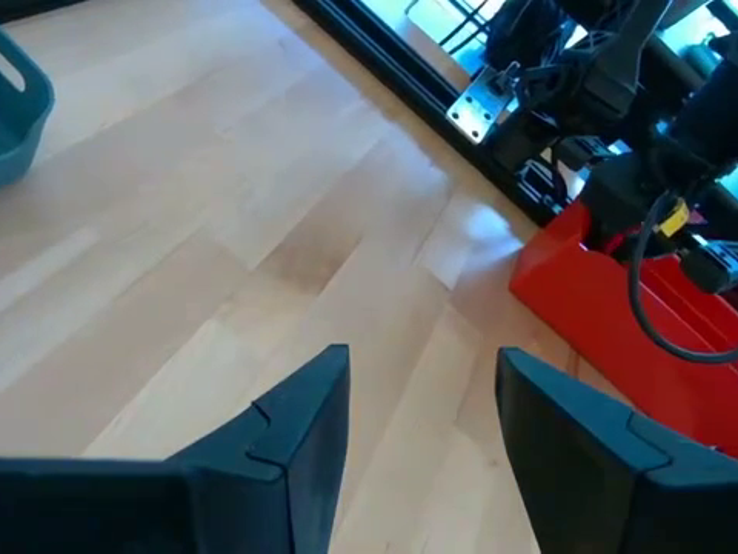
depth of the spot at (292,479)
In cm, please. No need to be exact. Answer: 6
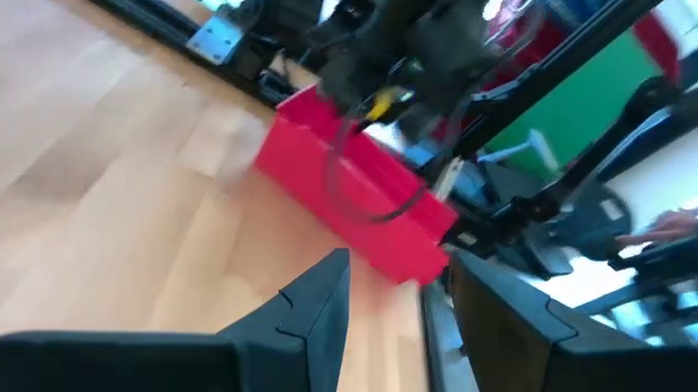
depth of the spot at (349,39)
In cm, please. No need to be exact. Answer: 40
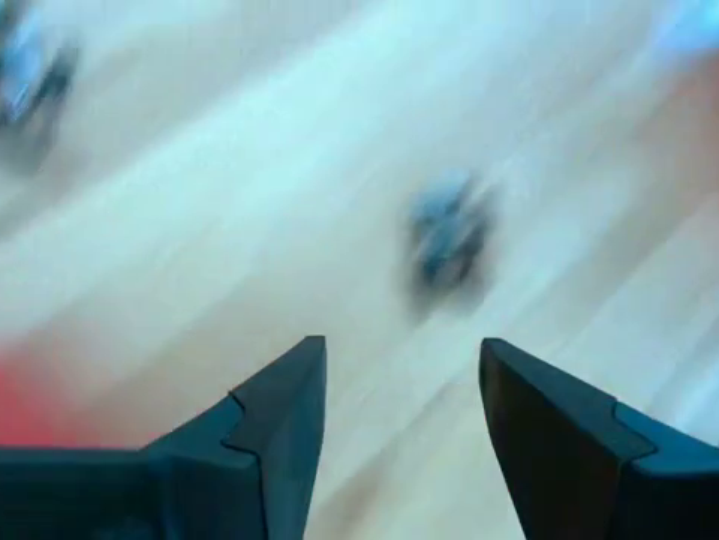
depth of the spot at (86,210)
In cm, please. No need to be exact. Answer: 26
